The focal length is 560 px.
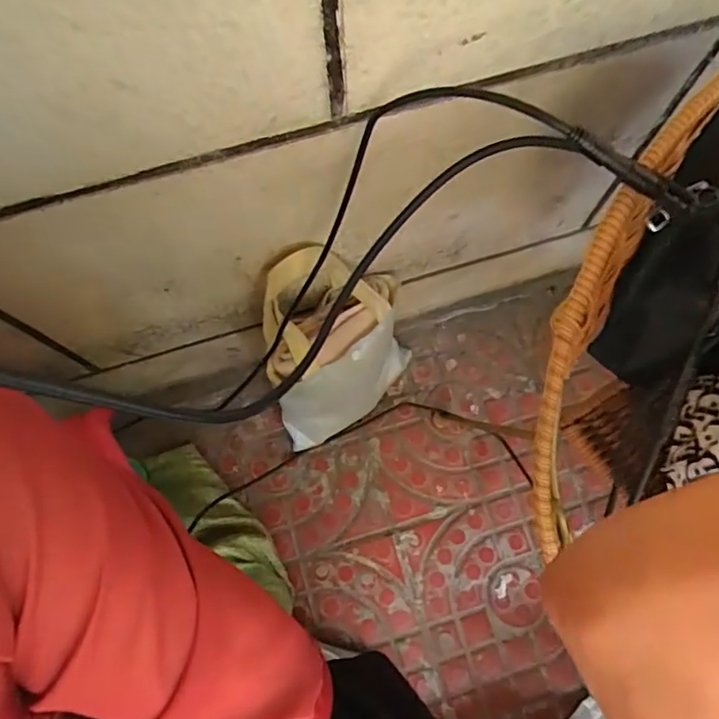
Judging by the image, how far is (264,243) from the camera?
490 mm

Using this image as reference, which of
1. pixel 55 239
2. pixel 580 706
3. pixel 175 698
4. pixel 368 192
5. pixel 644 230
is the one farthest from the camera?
pixel 580 706

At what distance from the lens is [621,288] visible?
37.0 cm

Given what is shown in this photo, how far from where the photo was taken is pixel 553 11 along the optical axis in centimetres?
33.7

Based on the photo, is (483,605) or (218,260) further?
(483,605)

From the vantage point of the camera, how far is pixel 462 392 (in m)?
0.760

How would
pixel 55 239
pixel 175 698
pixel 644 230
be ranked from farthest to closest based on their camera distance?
pixel 55 239, pixel 644 230, pixel 175 698

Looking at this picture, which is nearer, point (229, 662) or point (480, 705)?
point (229, 662)

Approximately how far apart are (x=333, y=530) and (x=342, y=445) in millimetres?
109

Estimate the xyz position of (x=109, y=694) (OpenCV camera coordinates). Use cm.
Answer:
(-9.4, 12.6, 21.1)

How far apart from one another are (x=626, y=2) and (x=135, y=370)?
58.0 centimetres

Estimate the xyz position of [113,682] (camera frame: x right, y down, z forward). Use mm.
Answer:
(-91, 120, 208)

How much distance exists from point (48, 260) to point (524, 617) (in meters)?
0.653

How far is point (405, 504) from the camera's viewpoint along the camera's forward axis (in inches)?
28.62

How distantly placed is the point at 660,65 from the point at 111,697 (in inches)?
19.89

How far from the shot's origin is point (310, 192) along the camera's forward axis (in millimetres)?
435

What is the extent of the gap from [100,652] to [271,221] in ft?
1.108

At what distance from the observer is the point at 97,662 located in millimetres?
202

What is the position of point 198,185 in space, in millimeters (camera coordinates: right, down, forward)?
(-111, -120, 386)

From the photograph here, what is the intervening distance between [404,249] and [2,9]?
1.303 feet

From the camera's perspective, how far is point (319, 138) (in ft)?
1.250

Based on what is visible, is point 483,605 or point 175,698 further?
point 483,605

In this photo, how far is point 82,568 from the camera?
183 mm
